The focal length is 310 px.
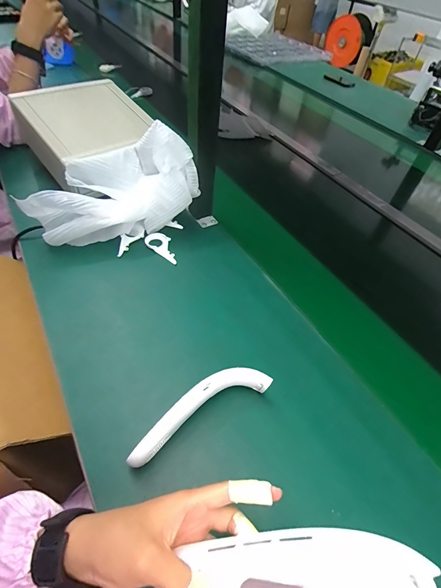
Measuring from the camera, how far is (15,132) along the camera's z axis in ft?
2.563

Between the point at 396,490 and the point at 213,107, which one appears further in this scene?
the point at 213,107

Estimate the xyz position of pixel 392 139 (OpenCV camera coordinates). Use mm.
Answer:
(685, -612, 1225)

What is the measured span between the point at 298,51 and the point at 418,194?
972 millimetres

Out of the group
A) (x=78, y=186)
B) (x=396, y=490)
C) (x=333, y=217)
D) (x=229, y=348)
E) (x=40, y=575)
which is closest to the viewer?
(x=40, y=575)

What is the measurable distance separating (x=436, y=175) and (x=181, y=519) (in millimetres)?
1641

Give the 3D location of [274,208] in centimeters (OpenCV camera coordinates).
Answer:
(29.7, -47.1, 171.0)

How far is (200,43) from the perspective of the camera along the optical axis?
44.6 centimetres

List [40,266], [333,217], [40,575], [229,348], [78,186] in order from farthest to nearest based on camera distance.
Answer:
[333,217] → [78,186] → [40,266] → [229,348] → [40,575]

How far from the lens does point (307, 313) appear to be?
0.690m

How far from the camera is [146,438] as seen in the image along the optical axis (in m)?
0.352

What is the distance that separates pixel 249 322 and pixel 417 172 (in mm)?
964

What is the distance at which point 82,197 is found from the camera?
0.559 meters

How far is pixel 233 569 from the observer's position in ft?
0.770

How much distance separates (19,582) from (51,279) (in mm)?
416

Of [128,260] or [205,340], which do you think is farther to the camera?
[128,260]

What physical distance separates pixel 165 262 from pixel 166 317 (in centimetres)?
12.4

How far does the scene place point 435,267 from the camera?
1070 millimetres

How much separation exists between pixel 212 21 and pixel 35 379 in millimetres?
670

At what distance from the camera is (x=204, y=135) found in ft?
1.803

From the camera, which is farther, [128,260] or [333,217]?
[333,217]

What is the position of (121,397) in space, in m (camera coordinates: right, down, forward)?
(-0.139, 0.144, 0.431)

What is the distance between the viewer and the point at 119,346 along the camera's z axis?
47.9 cm
